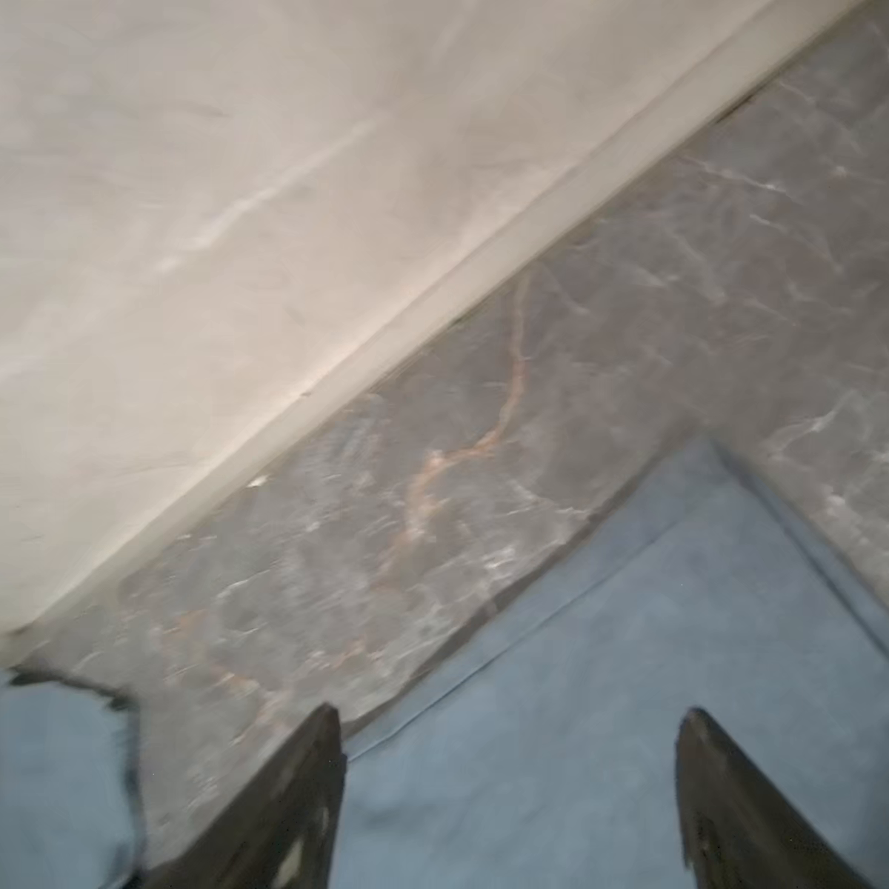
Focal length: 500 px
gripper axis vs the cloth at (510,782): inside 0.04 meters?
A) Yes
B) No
B
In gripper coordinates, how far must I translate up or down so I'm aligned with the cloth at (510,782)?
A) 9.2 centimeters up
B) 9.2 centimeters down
B
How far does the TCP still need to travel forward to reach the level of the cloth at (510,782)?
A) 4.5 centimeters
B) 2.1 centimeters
A
